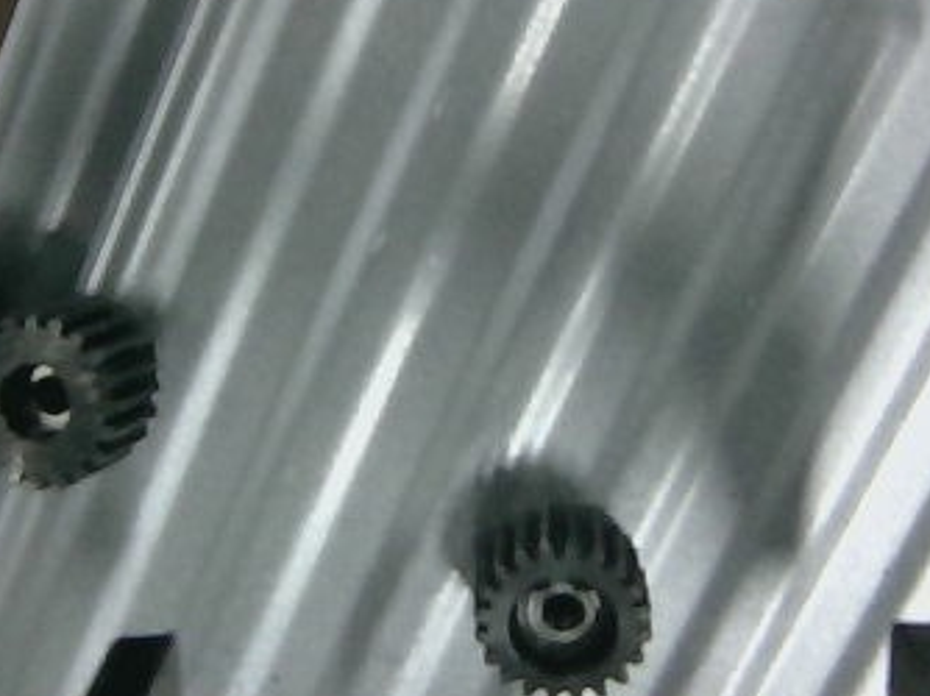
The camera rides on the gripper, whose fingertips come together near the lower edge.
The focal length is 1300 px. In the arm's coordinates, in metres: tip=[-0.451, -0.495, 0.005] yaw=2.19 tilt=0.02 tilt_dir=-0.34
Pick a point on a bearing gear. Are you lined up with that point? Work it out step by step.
Bearing gear: at (558, 572)
Spot straight below the gripper: (526, 669)
Gap right in the image ≈ 0.004 m
Gap up in the image ≈ 0.013 m
Image right, in the arm's axes = (cos(yaw), sin(yaw)) = (cos(2.19), sin(2.19)) = (-0.580, 0.814)
Image up, in the arm's axes = (-sin(yaw), cos(yaw)) = (-0.814, -0.580)
Move = gap right × image right + gap up × image up = 0.004 × (-0.580, 0.814) + 0.013 × (-0.814, -0.580) = (-0.013, -0.004) m
Goal = tip + move = (-0.451, -0.495) + (-0.013, -0.004) = (-0.464, -0.499) m
Distance to move = √((-0.013)² + (-0.004)²) = 0.014 m
Lined up (within 0.02 m)? 0.014 < 0.02, so yes
